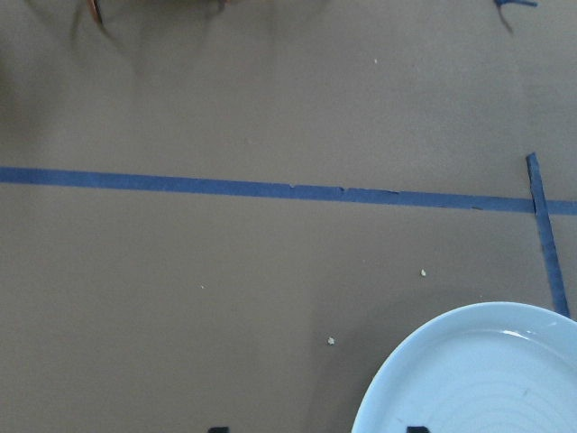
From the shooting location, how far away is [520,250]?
26.2cm

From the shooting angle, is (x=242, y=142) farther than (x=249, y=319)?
Yes

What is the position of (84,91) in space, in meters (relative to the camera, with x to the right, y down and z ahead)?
(-0.124, -0.077, 0.253)

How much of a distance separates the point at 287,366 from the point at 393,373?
0.055m

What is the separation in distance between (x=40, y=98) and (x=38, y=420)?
17.6 centimetres

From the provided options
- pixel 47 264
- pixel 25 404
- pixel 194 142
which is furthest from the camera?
pixel 194 142

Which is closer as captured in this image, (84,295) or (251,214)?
(84,295)

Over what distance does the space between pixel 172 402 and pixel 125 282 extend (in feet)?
0.215

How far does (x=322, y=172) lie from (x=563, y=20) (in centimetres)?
25.2

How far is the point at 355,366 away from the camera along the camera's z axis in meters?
0.225

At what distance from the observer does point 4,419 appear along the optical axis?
0.194 metres

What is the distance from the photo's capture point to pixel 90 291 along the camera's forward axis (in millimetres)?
218

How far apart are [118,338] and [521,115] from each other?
29.8 cm

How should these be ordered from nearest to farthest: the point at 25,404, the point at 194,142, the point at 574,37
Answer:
the point at 25,404 → the point at 194,142 → the point at 574,37

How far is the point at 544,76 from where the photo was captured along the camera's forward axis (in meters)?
0.313

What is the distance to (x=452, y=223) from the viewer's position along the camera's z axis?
0.261m

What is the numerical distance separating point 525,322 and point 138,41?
28.8 cm

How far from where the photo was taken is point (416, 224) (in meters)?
0.257

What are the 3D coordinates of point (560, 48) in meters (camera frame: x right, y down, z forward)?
(0.212, -0.133, 0.325)

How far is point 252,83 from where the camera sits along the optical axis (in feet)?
0.895

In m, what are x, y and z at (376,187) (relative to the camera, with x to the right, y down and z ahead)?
(0.055, -0.020, 0.262)

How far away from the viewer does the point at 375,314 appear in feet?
0.773
